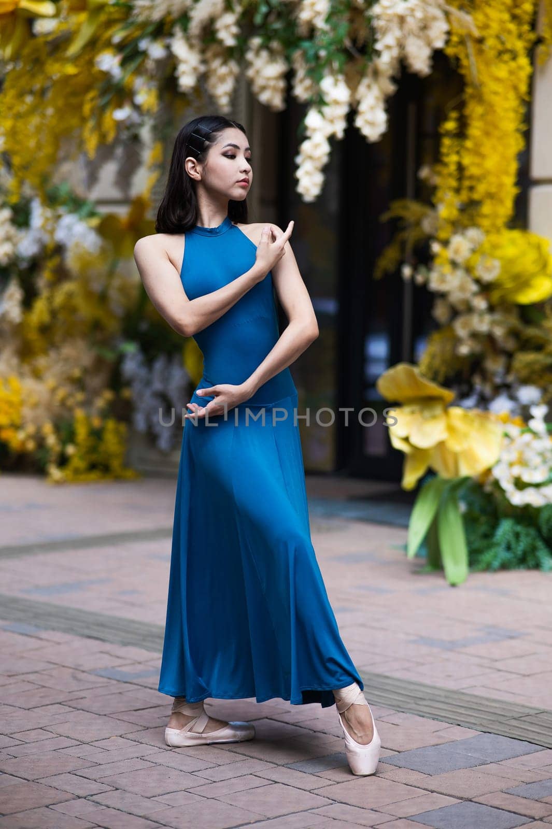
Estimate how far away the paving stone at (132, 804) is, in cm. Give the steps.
Endpoints: (87, 798), (165, 809)
Real size ~ 20.2 cm
Size in pixels = sqrt((165 - 87)**2 + (809 - 798)**2) = 79 px
Focal length ~ 2260 px
Distance from the camera = focal length * real size / size in pixels = 2260 * 20.2 / 79 = 577.9 cm
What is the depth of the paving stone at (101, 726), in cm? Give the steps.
Endpoints: (49, 730), (142, 728)
Real size ~ 28.7 cm
Size in pixels = sqrt((142 - 49)**2 + (730 - 728)**2) = 93 px
Distance from the camera = focal length * real size / size in pixels = 2260 * 28.7 / 93 = 697.4 cm
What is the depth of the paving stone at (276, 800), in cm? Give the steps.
Endpoints: (244, 820), (328, 800)
Real size ~ 22.1 cm
Size in pixels = sqrt((328 - 244)**2 + (820 - 800)**2) = 86 px
Distance from the camera = focal length * real size / size in pixels = 2260 * 22.1 / 86 = 580.8 cm
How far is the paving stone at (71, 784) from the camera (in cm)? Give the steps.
Endpoints: (38, 781), (114, 789)
Real size ~ 20.3 cm
Size in pixels = sqrt((114 - 38)**2 + (789 - 781)**2) = 76 px
Distance from the camera = focal length * real size / size in pixels = 2260 * 20.3 / 76 = 603.7 cm
